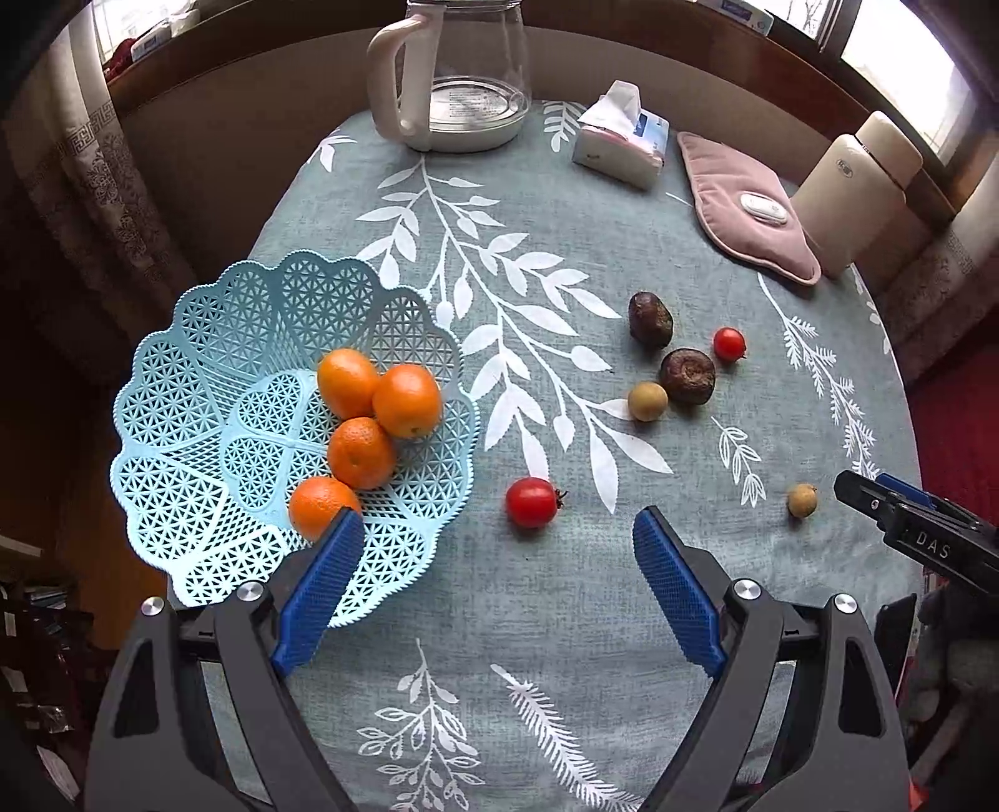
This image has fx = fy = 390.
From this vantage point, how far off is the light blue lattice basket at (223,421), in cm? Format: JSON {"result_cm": 20.9}
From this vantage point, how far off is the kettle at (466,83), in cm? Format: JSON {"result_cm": 35.0}
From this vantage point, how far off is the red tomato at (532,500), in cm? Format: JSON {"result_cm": 20.5}
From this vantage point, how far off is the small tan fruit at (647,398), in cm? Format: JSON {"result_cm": 23.4}
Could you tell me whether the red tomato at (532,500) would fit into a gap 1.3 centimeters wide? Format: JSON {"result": false}
